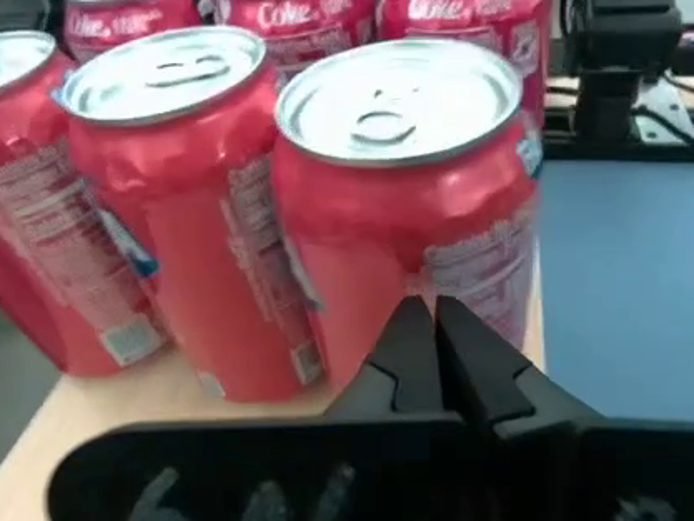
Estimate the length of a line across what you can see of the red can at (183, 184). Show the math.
Actual size ≈ 12.0 cm
Edge pixels: (161, 34), (215, 391)
Size in pixels = sqrt((215 - 161)^2 + (391 - 34)^2) = 361 px
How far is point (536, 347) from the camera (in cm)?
20.9
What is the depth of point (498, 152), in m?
0.111
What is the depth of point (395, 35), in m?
0.191
